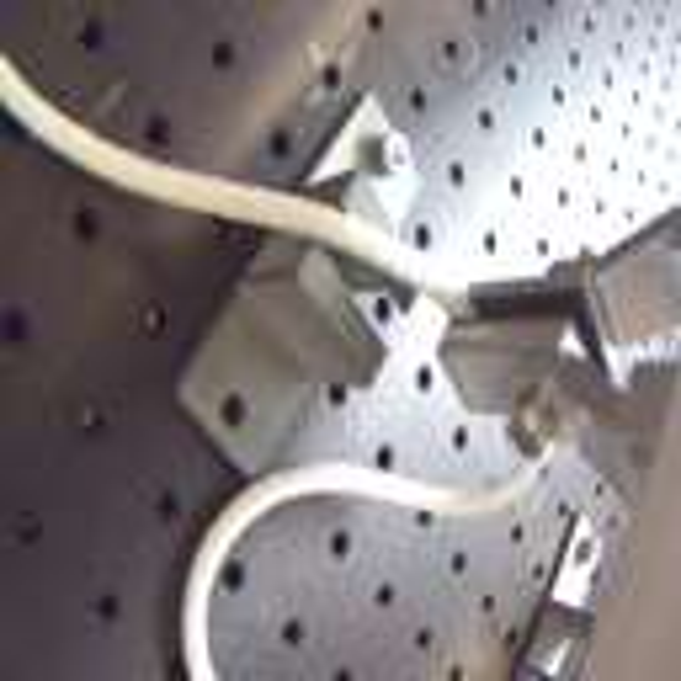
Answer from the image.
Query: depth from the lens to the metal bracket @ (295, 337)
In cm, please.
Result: 14.0 cm
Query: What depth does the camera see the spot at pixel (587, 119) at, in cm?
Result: 24.8 cm
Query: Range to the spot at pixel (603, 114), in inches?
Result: 10.2 in
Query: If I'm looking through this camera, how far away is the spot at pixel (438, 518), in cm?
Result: 19.0 cm
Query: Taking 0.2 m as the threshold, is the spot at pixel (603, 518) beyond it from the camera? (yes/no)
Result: yes
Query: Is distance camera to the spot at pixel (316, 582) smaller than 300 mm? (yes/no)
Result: yes
